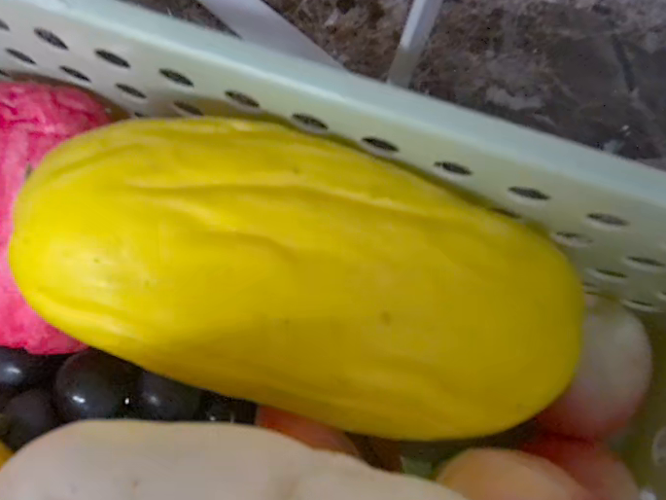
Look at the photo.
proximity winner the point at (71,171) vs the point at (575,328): the point at (71,171)
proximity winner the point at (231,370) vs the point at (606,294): the point at (231,370)
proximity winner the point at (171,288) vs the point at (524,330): the point at (171,288)
